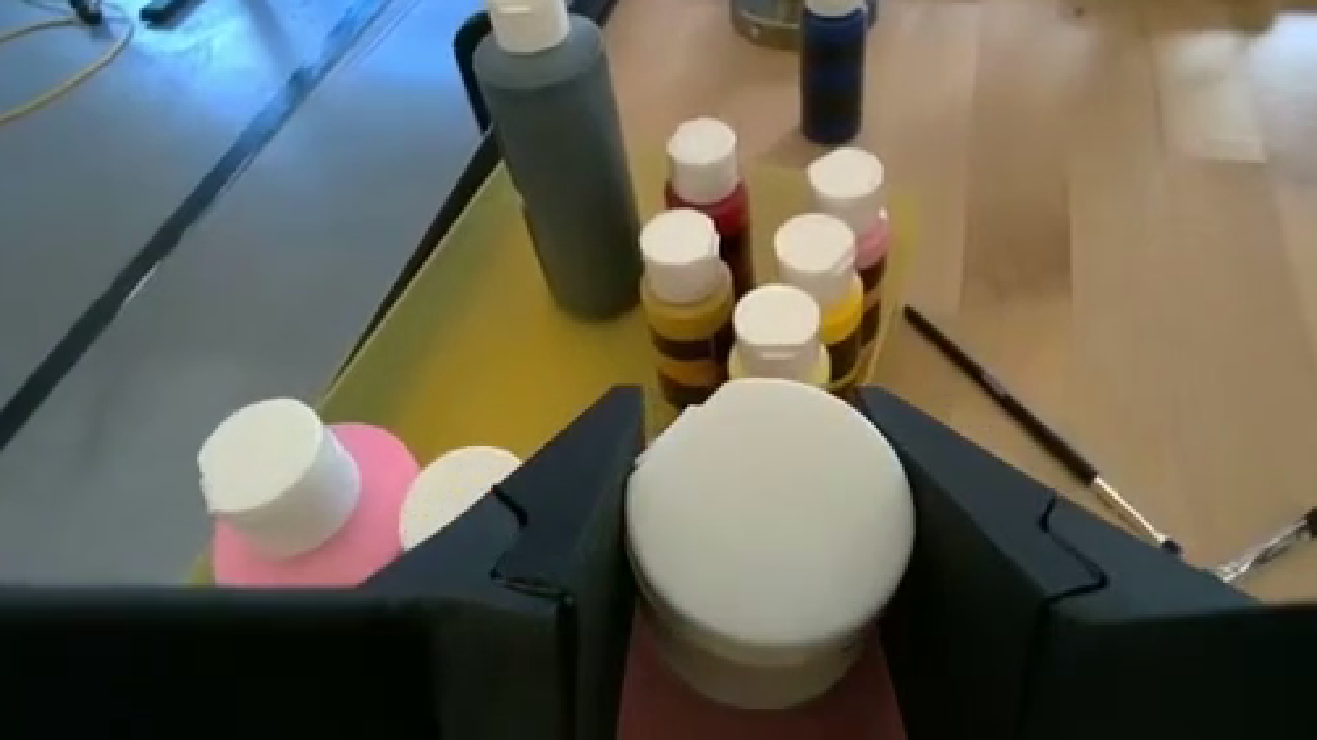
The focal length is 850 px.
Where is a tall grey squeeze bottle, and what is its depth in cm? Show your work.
Pixel: (560, 129)
Opposite edges: (501, 153), (617, 128)
Size in pixels = √((617 − 501)² + (153 − 128)²) = 119 px
Actual size ≈ 4.6 cm
Distance from the camera = focal length × actual size ÷ size in pixels = 850 × 4.6 ÷ 119 = 32.9 cm
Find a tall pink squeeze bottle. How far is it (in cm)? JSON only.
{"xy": [295, 502], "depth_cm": 17.3}
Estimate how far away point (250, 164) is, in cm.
189.8
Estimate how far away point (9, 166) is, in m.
1.99
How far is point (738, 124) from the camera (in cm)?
48.8
